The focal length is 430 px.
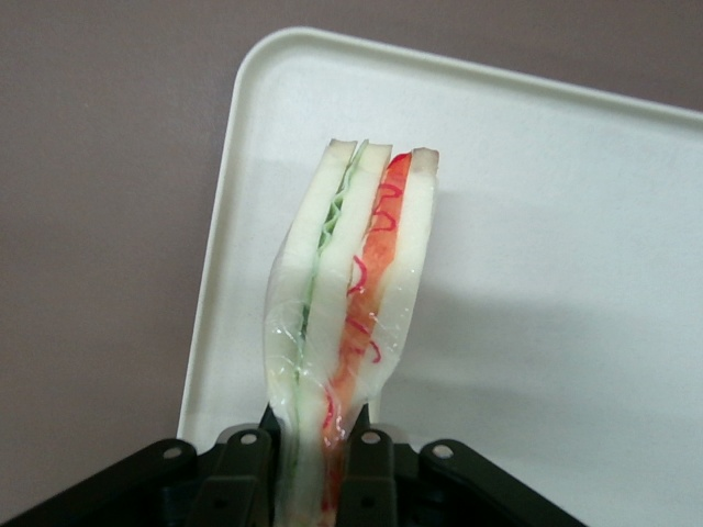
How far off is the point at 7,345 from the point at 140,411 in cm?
8.7

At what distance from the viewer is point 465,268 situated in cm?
23.6

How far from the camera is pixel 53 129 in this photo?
234 millimetres

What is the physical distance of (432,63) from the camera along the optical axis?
22.2cm

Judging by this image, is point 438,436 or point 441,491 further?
point 438,436

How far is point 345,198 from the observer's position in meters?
0.164

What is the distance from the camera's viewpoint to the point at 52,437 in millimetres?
257

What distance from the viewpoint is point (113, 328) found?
0.248 metres

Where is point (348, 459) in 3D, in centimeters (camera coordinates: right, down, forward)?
(-0.1, 4.9, 10.8)

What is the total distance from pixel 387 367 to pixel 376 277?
3.1cm

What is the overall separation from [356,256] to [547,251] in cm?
13.5

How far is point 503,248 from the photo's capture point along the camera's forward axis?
0.234 m

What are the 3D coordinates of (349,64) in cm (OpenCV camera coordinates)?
(-0.2, -10.9, 22.5)

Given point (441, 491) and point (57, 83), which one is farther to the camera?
point (57, 83)

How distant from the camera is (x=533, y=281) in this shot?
23.7cm

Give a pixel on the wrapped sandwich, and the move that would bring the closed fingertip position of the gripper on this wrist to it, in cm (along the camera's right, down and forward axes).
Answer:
(352, 298), offset (1.1, -4.3, -1.8)

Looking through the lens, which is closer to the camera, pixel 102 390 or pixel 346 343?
pixel 346 343

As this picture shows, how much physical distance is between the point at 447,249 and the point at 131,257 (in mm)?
179
